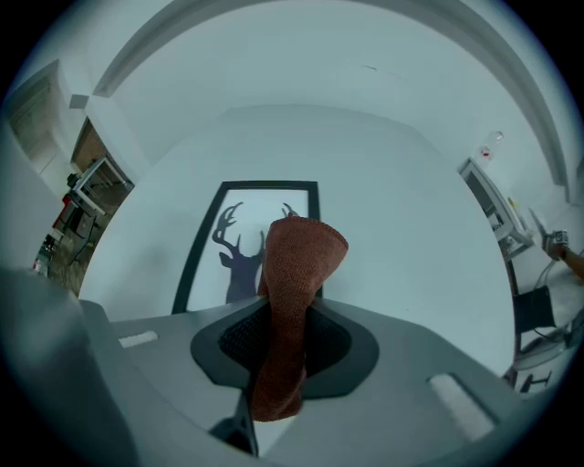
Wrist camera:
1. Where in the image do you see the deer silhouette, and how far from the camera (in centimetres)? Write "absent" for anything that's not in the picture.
(x=235, y=253), 14 centimeters
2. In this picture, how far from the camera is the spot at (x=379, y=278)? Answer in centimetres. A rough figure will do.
13 centimeters
